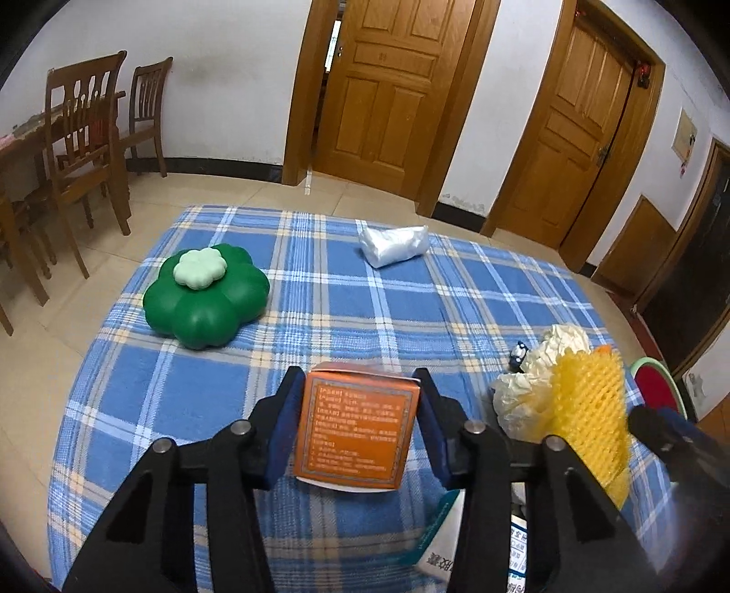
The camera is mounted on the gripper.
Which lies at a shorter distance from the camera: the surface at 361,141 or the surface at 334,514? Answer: the surface at 334,514
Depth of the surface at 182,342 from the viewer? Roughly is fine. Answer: about 151 mm
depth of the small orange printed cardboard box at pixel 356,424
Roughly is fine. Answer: about 90 mm
